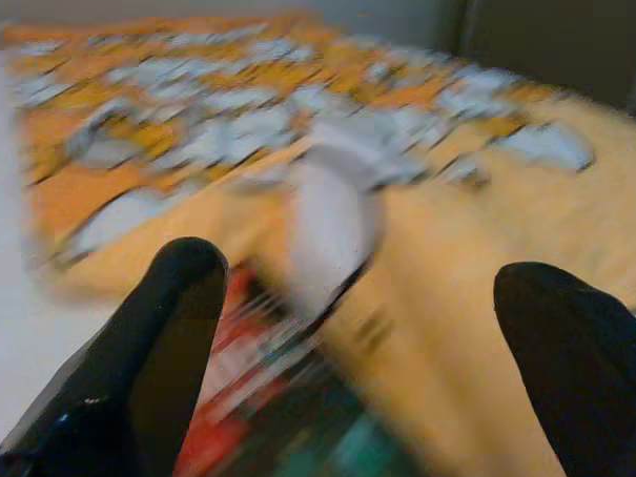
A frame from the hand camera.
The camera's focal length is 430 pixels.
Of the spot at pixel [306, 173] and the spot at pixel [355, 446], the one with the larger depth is the spot at pixel [306, 173].
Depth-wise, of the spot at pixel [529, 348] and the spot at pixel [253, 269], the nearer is the spot at pixel [529, 348].
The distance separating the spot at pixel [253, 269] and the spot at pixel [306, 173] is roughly 8 cm.
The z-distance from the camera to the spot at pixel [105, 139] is 55 cm.
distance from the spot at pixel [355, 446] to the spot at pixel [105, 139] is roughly 49 cm
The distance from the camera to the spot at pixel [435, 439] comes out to 22 cm.
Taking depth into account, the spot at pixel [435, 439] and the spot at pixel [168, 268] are 19 cm apart.
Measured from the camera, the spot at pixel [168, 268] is 8 cm away.
